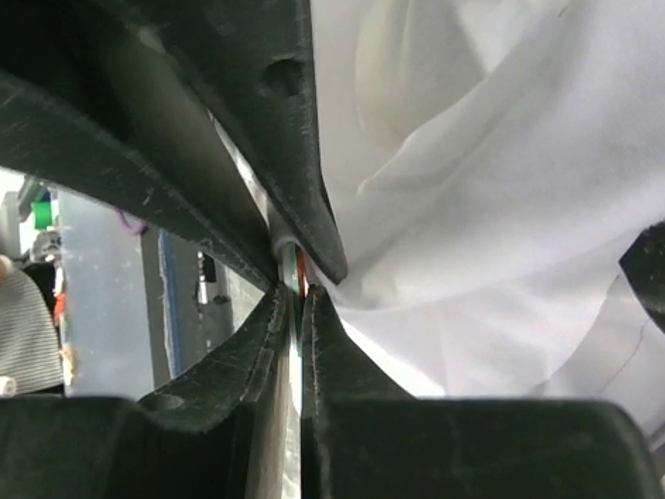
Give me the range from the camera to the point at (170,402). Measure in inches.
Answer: I'd say 2.8 in.
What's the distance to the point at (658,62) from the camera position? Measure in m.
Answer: It's roughly 0.113 m from the lens.
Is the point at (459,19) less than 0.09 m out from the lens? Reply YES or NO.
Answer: NO
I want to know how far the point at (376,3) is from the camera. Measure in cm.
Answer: About 20.3 cm from the camera.
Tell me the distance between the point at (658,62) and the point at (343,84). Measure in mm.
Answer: About 128 mm, straight-line.
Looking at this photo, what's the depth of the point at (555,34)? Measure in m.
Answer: Its depth is about 0.124 m.
